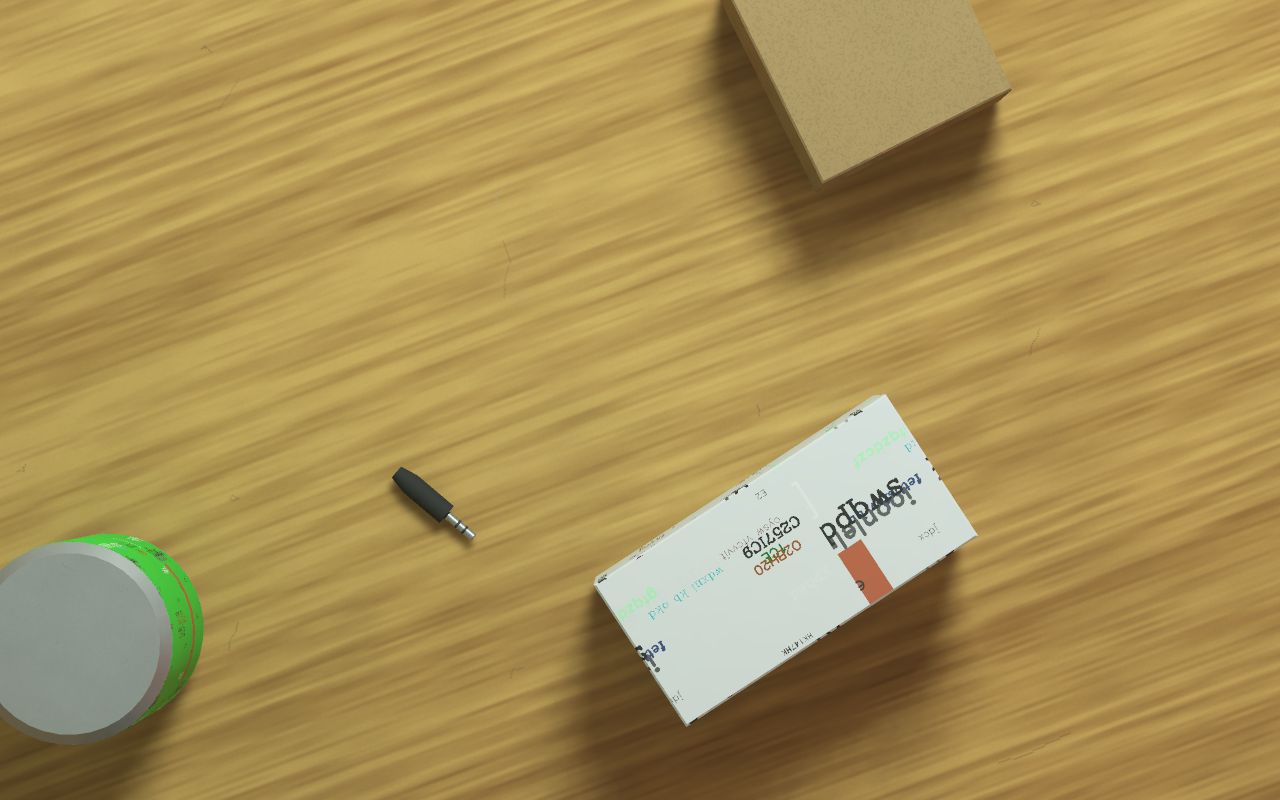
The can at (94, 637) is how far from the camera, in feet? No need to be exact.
5

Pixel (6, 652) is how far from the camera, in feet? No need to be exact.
5

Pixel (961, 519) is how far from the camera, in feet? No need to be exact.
5

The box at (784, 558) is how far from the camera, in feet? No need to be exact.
5

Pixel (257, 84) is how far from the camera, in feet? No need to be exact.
5

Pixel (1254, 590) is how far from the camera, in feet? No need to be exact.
5

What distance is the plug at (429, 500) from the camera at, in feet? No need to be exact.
5

